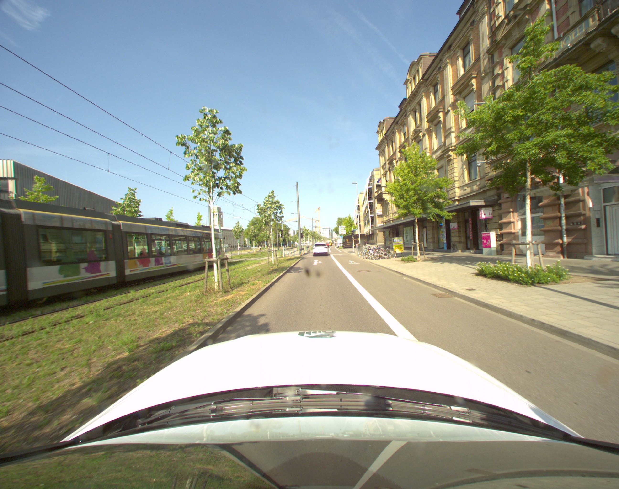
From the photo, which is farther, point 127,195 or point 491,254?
point 127,195

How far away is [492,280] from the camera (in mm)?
7241

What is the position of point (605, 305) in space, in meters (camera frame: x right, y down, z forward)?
(5.42, 1.15, 4.31)

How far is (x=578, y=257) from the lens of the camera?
10.1 metres

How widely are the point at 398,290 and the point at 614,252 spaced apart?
33.4 feet

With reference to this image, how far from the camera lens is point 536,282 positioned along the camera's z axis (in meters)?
6.53

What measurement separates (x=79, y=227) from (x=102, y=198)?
7485 cm

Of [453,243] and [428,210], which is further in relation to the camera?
[453,243]

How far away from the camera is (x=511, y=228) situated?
520 inches

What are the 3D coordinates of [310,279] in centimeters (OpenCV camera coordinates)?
(-15, 151, 972)

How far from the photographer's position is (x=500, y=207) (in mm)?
14140

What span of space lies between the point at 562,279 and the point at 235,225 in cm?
4032

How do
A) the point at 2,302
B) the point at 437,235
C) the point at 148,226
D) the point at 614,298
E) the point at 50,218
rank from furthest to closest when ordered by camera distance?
the point at 437,235 > the point at 148,226 > the point at 50,218 > the point at 2,302 > the point at 614,298

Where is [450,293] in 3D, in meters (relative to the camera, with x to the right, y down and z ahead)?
(3.92, 1.42, 6.65)

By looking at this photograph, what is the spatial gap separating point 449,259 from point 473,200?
3.99m

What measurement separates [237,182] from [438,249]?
19.8m

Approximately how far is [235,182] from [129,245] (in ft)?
23.1

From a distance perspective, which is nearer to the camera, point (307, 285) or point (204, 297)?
point (204, 297)

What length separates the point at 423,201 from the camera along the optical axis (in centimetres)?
1477

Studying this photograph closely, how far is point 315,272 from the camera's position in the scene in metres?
12.1

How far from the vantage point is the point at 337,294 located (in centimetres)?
693

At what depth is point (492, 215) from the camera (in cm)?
1448

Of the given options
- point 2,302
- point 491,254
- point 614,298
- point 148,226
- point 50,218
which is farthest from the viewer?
point 491,254
